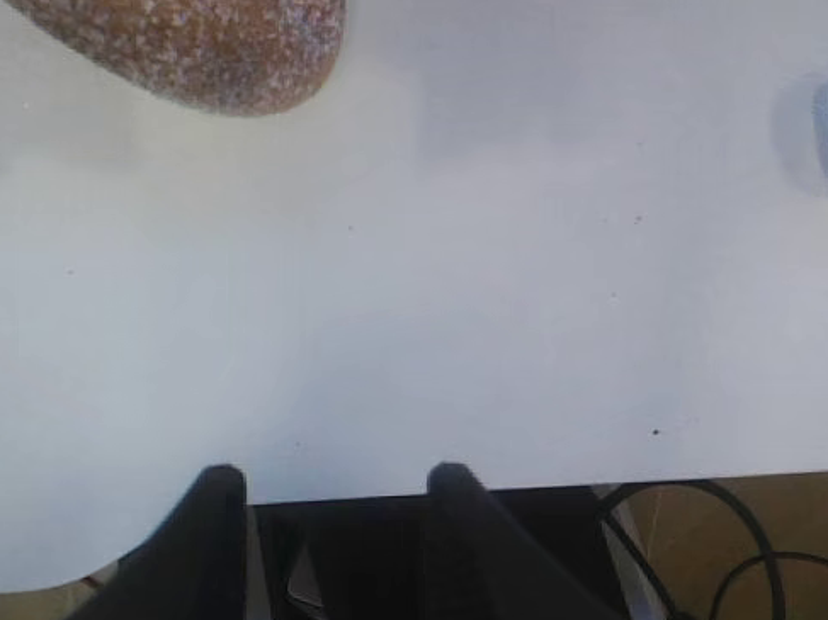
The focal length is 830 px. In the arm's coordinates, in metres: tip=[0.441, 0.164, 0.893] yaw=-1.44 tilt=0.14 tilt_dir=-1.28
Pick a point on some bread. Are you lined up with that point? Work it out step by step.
Bread: at (221, 17)
Spot straight below the gripper: (274, 275)
Error right in the image ≈ -0.013 m
Error up in the image ≈ 0.068 m
Image right, in the arm's axes = (cos(yaw), sin(yaw)) = (cos(-1.44), sin(-1.44)) = (0.130, -0.991)
Image up, in the arm's axes = (-sin(yaw), cos(yaw)) = (0.991, 0.130)
Move = error right × image right + error up × image up = -0.013 × (0.130, -0.991) + 0.068 × (0.991, 0.130) = (0.066, 0.022) m
New position = tip + move = (0.441, 0.164) + (0.066, 0.022) = (0.507, 0.186) m
Length of the move = √(0.066² + 0.022²) = 0.070 m
Lined up (within 0.02 m)? 0.070 ≥ 0.02, so no
